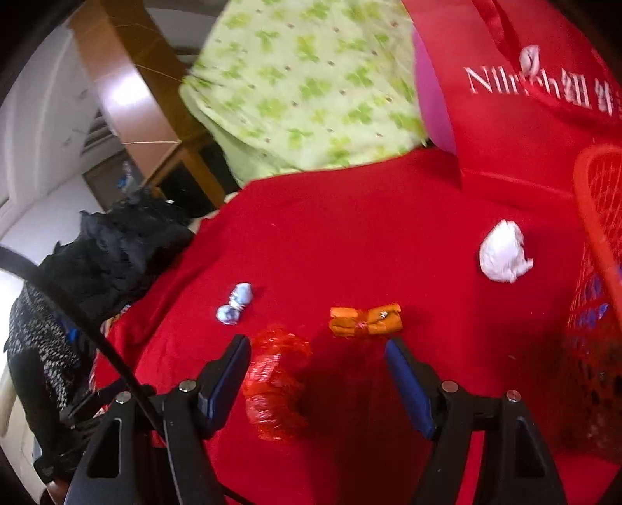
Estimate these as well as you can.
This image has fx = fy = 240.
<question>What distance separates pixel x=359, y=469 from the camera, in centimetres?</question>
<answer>13.4</answer>
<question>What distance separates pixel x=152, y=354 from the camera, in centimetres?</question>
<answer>43.5</answer>
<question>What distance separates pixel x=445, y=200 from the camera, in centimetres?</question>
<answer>31.8</answer>
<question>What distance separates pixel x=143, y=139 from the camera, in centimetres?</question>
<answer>81.8</answer>
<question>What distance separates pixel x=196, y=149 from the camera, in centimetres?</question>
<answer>89.1</answer>
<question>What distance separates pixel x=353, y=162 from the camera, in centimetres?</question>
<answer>74.2</answer>
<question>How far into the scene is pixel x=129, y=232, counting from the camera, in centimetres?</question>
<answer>59.2</answer>
